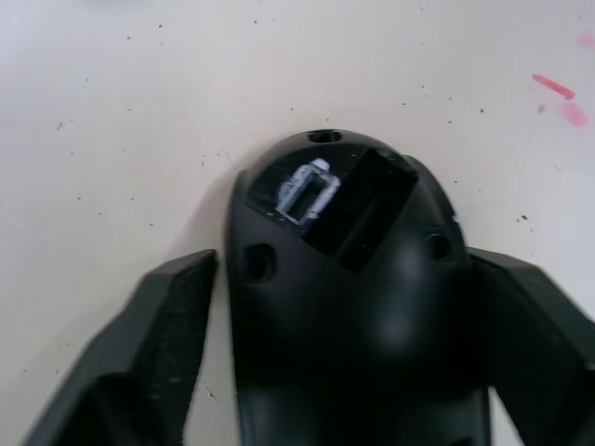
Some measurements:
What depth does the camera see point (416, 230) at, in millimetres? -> 84 mm.
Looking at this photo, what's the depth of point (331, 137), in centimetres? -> 9.6 cm.
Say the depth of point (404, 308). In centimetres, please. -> 7.8 cm.
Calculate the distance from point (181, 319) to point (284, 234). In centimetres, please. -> 2.8 cm.
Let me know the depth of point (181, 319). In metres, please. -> 0.074 m.
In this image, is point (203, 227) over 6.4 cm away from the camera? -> Yes.
